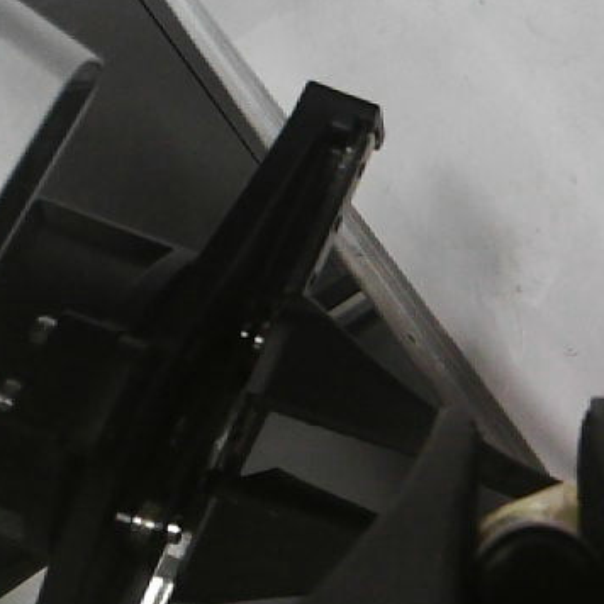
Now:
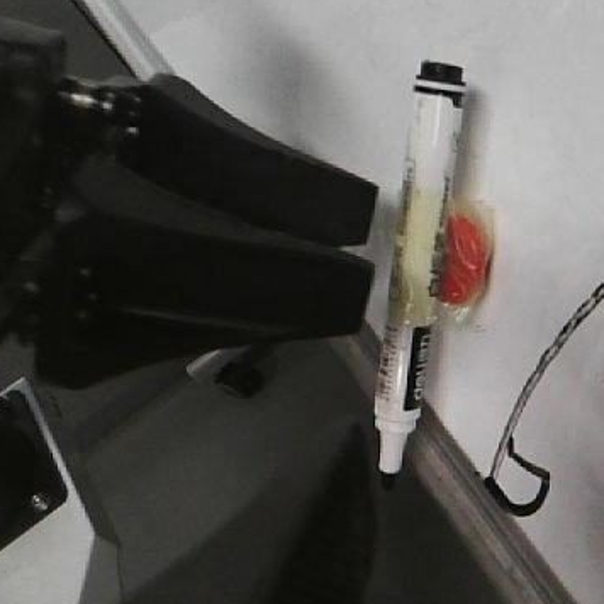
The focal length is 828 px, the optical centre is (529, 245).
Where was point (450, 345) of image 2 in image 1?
[541, 369]
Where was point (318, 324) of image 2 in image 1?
moved
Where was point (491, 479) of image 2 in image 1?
hidden
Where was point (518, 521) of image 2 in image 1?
out of view
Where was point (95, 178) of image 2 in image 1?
moved
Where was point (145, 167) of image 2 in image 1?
moved
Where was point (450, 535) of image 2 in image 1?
hidden
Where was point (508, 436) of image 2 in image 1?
hidden
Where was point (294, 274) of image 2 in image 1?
moved
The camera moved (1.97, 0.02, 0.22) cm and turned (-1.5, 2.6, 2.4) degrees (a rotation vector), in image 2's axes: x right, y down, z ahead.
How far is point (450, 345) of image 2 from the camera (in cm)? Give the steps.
Same point in image 1: (541, 369)
Lens distortion: small
Corrected for the turn = (541, 369) rotated by (1.5, -2.6, -2.4) degrees = (508, 347)
Disparity in x = 508 - 450 = 58 px
Pixels from centre = 508 - 529 = -21 px
Depth = (focal length * move right - pixels from centre * move ahead) / disparity = (828 * 1.97 - (-21) * 0.22) / 58 = (1631.16 - (-4.62)) / 58 = 1635.78 / 58 = 28.2 cm
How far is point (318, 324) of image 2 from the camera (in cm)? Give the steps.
Same point in image 1: it moved, so can't triangulate
Depth by eye ≈ 22.4 cm
